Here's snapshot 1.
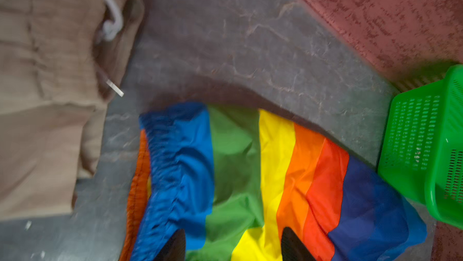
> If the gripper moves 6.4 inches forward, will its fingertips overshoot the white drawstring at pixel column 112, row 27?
yep
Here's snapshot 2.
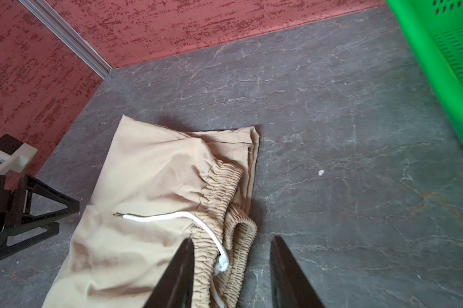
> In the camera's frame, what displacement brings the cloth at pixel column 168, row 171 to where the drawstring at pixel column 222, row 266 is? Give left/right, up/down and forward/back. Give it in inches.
right: 3.1 inches, down: 2.6 inches, back: 3.9 inches
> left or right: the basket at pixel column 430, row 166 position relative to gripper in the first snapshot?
right
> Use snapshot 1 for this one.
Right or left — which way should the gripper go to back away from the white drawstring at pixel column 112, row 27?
right
